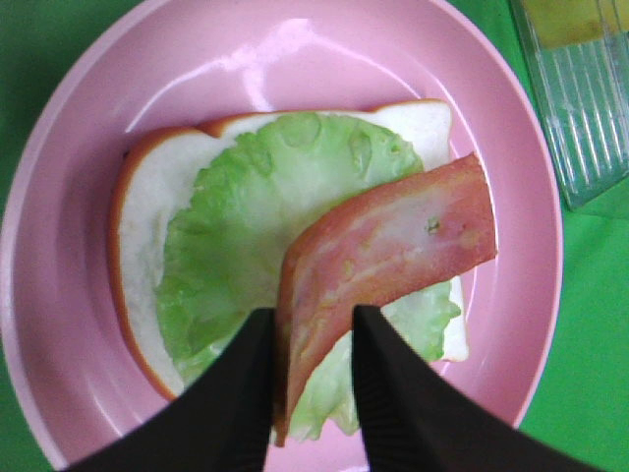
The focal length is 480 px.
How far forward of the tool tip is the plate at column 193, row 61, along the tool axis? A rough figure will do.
about 7 centimeters

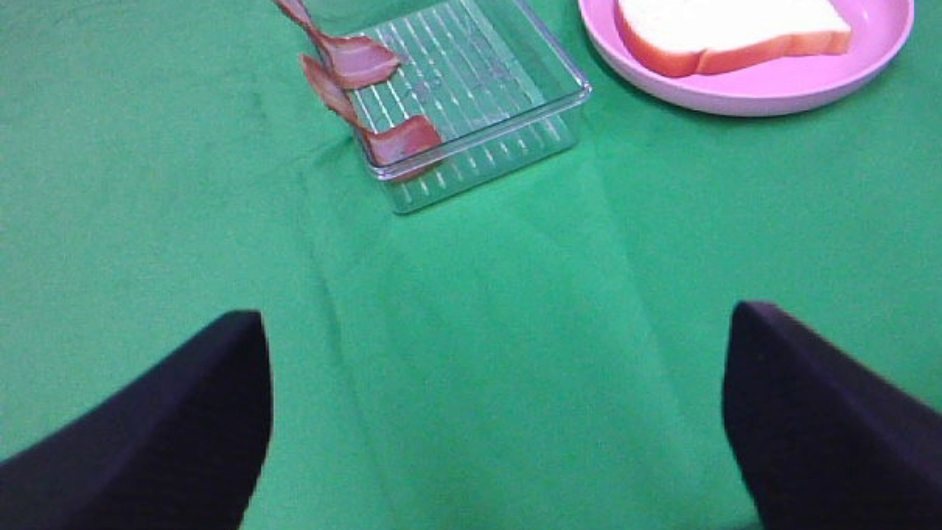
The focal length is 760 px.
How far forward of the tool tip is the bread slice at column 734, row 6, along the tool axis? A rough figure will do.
about 40 centimeters

